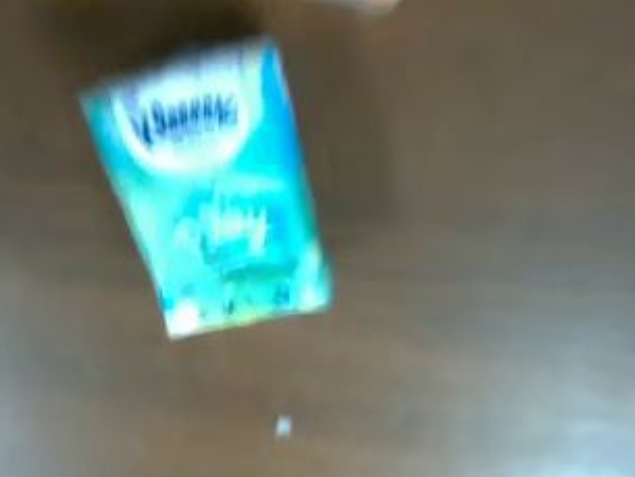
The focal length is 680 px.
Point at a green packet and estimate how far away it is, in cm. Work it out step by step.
Pixel: (190, 121)
Endpoints: (126, 215), (302, 171)
Size in pixels = sqrt((302 - 126)^2 + (215 - 171)^2) = 181 px
Real size ≈ 5.4 cm
Depth = focal length * real size / size in pixels = 680 * 5.4 / 181 = 20.3 cm
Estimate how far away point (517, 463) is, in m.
0.279
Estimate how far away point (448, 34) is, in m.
0.206
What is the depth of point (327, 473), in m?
0.281
